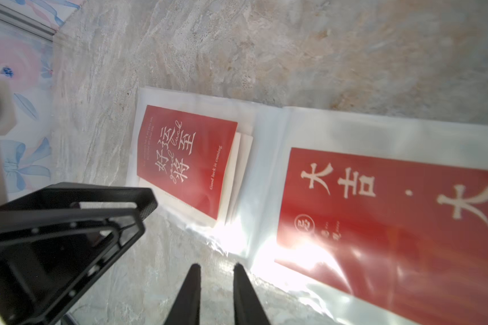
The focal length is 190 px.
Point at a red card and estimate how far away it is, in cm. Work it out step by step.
Location: (392, 229)
Edge pixels: (388, 309), (405, 161)
Size in pixels = √((405 − 388)² + (309 − 161)²) = 149 px
Real size ≈ 9.6 cm
Distance from the camera = focal length × real size ÷ size in pixels = 190 × 9.6 ÷ 149 = 12.2 cm
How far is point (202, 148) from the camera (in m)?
0.208
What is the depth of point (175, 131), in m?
0.232
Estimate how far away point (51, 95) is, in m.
0.625
